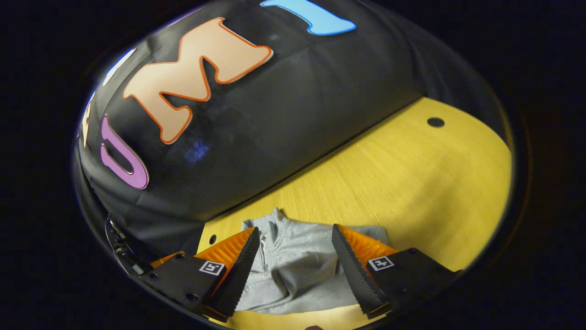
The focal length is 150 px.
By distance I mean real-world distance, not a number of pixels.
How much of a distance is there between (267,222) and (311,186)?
0.158 m

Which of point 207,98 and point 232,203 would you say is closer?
point 207,98

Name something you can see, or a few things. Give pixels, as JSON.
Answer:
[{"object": "garment", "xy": [297, 270]}]

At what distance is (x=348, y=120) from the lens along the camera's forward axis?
34.0 cm

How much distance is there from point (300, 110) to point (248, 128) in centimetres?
13.2

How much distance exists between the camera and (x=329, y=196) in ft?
1.064

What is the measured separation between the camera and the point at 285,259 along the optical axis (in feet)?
0.780

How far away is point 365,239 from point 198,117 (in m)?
0.412

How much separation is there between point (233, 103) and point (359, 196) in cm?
36.3

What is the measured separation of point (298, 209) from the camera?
1.159 feet

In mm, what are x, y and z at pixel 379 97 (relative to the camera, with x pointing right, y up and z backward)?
(234, 216, -301)

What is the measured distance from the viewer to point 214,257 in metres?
0.078

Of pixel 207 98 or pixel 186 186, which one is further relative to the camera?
pixel 186 186

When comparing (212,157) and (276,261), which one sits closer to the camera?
(276,261)

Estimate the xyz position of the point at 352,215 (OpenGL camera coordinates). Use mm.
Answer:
(115, -102, -256)

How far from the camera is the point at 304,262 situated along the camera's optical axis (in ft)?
0.656

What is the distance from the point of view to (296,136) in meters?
0.358

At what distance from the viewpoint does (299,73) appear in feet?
0.876
